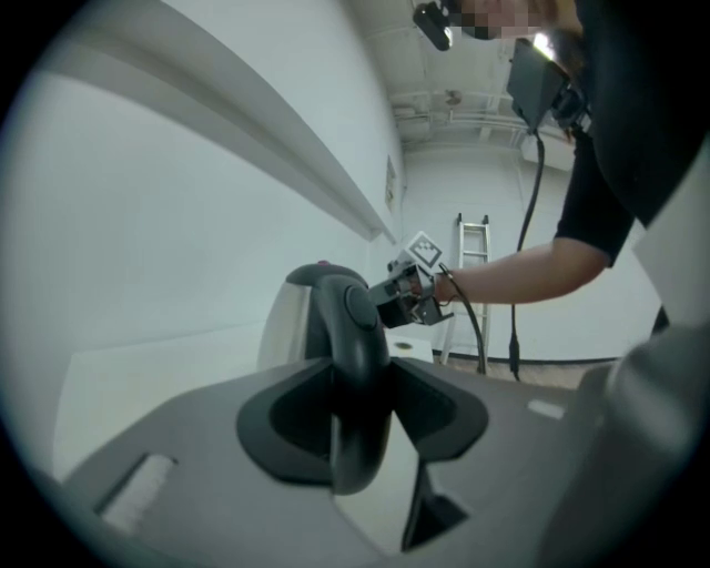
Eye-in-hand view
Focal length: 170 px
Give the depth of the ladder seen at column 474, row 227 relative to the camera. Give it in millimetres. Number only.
1646
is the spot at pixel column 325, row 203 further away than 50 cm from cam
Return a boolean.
True
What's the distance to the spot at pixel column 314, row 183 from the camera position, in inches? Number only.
28.2
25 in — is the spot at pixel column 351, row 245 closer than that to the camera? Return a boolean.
False
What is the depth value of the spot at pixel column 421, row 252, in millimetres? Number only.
278
